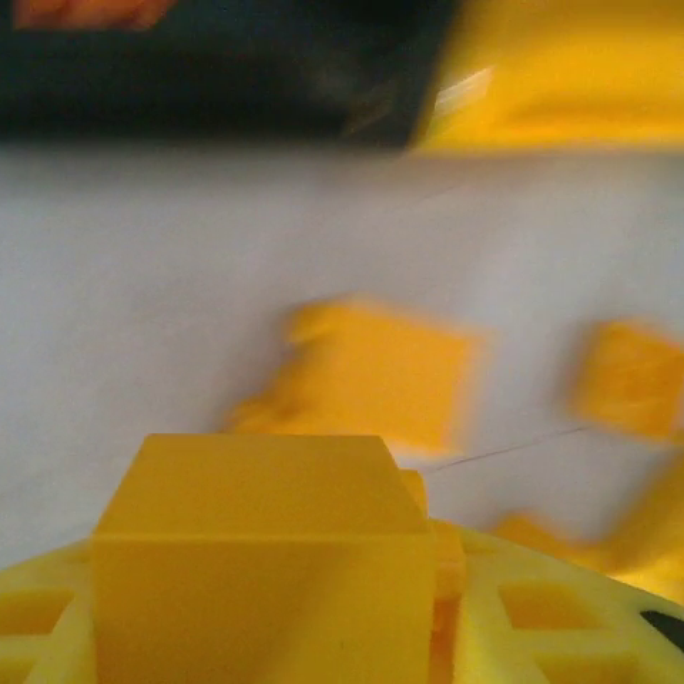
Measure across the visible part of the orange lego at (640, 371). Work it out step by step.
Real span ≈ 3.2 cm
Opposite edges: (621, 430), (655, 329)
Span in pixels = sqrt((655 - 621)^2 + (430 - 329)^2) = 107 px
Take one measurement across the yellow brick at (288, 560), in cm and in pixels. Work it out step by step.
Real span ≈ 3.3 cm
Opposite edges: (93, 560), (433, 560)
Span in pixels = 433 - 93 = 340 px
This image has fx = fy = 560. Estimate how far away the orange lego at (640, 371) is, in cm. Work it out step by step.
Distance from the camera = focal length * real span / span in pixels = 560 * 3.2 / 107 = 16.7 cm
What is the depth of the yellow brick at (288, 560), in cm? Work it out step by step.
Distance from the camera = focal length * real span / span in pixels = 560 * 3.3 / 340 = 5.4 cm
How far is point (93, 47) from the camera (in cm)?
10.7
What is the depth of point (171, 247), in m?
0.155
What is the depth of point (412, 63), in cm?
11.4
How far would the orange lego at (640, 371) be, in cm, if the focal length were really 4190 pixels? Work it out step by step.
Distance from the camera = focal length * real span / span in pixels = 4190 * 3.2 / 107 = 125.3 cm
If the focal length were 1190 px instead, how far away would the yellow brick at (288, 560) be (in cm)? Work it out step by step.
Distance from the camera = focal length * real span / span in pixels = 1190 * 3.3 / 340 = 11.6 cm
